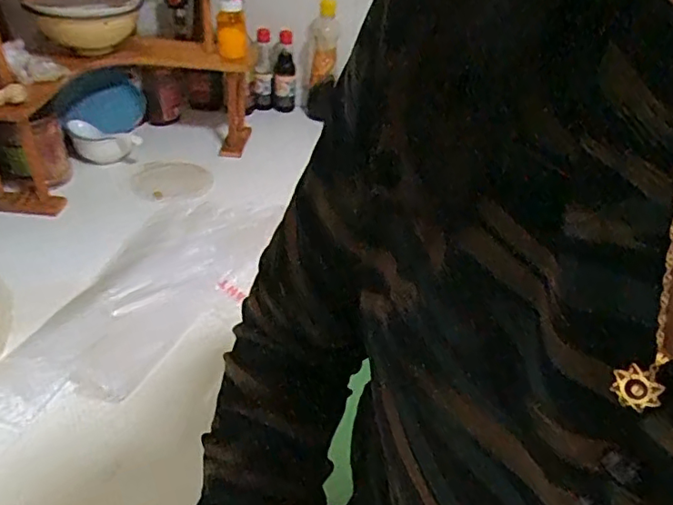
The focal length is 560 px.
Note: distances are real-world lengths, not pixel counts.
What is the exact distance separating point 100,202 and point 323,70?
53.2 centimetres

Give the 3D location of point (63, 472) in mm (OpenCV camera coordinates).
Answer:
(-267, 215, 548)

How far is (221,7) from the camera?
1017 mm

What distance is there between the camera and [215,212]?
3.047 ft

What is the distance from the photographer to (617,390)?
17.8cm

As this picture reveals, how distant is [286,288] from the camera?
0.36 meters

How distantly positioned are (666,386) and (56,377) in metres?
0.63

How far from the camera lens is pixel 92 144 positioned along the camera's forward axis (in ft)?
3.49

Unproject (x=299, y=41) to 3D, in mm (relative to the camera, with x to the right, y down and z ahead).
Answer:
(-80, -459, 1218)

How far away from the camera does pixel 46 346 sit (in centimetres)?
66.0

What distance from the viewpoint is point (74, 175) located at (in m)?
1.04

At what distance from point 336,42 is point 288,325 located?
966 mm

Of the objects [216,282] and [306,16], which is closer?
[216,282]

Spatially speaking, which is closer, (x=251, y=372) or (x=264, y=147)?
(x=251, y=372)

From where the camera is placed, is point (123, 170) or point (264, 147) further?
point (264, 147)

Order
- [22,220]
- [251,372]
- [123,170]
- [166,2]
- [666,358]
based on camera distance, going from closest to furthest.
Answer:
[666,358] < [251,372] < [22,220] < [123,170] < [166,2]

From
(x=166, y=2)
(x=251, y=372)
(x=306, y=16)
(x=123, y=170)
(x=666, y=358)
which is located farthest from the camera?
(x=306, y=16)

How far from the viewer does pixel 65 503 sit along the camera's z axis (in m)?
0.52

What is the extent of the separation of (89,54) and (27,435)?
715 millimetres

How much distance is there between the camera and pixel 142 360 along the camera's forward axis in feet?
2.15

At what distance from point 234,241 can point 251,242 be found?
2.5 centimetres

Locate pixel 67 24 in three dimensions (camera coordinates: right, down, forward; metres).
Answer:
(-0.477, -0.404, 0.996)

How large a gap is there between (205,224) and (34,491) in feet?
1.43
